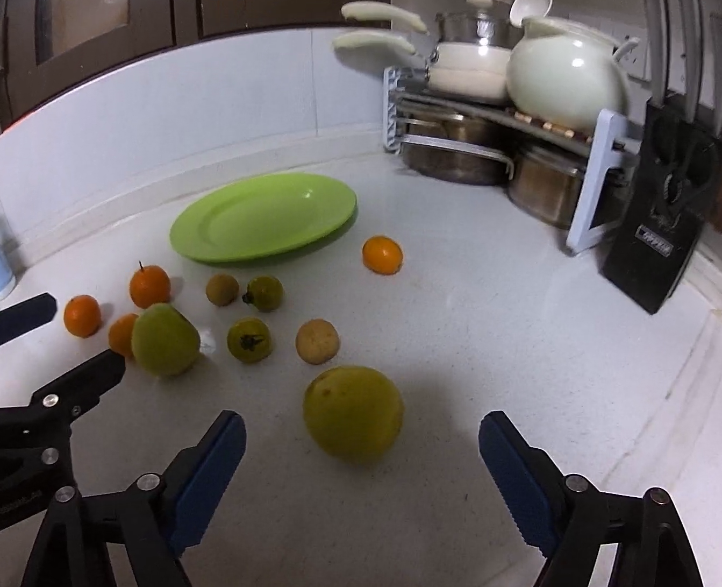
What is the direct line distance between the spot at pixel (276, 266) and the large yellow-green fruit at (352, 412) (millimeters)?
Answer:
196 mm
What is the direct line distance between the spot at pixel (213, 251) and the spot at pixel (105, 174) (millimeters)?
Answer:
312 mm
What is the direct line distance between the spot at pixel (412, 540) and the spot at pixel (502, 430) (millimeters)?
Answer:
86 mm
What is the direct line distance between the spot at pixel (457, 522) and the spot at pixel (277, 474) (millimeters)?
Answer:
97 mm
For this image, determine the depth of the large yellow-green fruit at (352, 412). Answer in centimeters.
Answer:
14 cm
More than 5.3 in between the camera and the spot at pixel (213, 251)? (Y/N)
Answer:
Y
